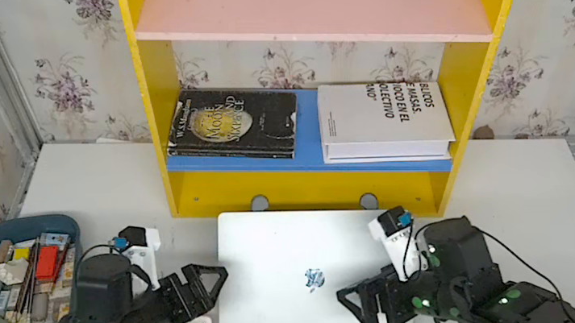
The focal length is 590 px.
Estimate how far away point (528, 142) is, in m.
1.260
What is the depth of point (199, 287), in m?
0.760
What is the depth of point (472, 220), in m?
1.108
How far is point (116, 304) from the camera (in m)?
0.672
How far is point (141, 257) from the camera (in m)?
0.784
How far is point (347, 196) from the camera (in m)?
0.949
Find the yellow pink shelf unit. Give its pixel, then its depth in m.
(288, 81), 1.175 m
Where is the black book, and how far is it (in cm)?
(207, 122), 104.2 cm
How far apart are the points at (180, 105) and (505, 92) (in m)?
0.652
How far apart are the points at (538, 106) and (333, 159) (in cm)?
51.5
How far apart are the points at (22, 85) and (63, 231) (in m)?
0.326
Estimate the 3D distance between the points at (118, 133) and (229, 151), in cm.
37.1
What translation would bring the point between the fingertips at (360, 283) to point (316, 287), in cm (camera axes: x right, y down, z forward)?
-6.1, 1.6, 6.2
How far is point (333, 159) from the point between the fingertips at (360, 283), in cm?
23.8
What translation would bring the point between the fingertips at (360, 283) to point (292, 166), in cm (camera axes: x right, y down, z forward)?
-9.9, -17.8, 13.7
